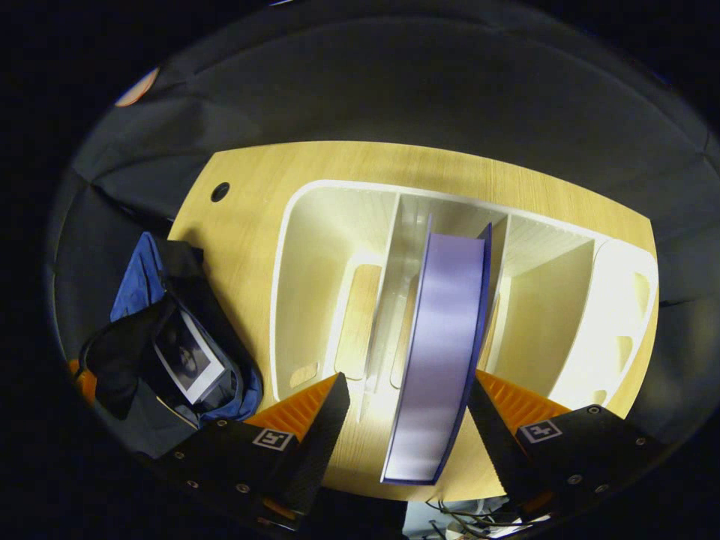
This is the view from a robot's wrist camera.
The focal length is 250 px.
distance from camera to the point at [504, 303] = 28.2 centimetres.
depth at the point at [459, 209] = 15.6 centimetres.
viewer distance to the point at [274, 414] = 9.4 centimetres.
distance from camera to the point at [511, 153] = 27.8 centimetres.
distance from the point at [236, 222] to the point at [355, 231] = 28.1 centimetres.
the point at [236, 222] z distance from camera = 40.8 centimetres.
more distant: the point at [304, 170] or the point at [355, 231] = The point at [304, 170].
